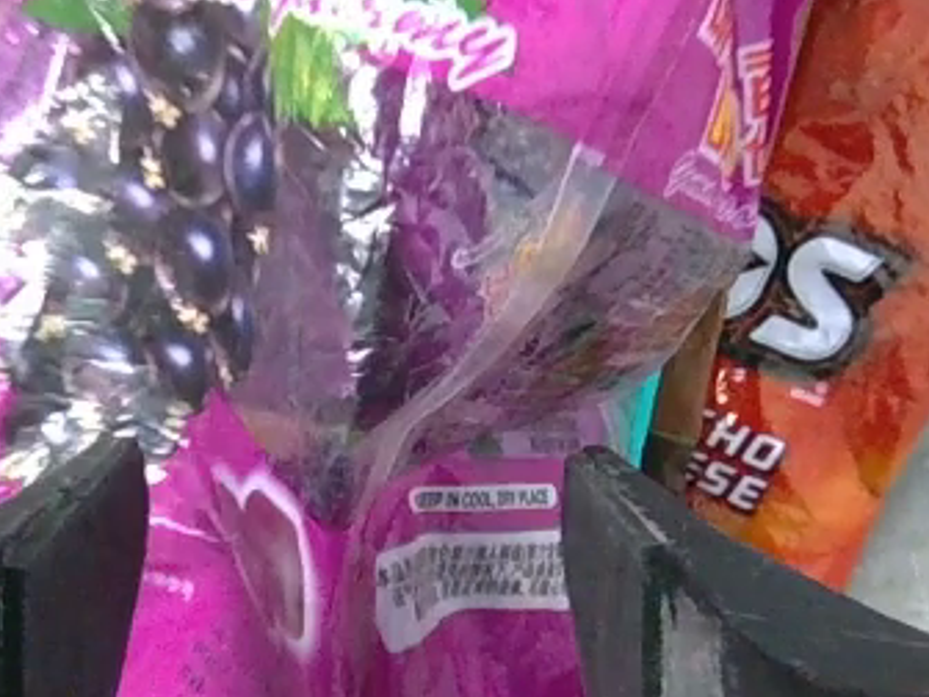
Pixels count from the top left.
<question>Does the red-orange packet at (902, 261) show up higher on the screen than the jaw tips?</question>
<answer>Yes</answer>
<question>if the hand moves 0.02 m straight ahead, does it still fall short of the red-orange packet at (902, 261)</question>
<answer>Yes</answer>
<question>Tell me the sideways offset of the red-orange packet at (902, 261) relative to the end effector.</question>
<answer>0.096 m to the right</answer>
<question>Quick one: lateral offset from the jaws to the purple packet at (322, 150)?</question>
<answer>0.006 m to the left</answer>
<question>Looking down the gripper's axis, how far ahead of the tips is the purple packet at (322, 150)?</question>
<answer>Approximately 0.014 m</answer>
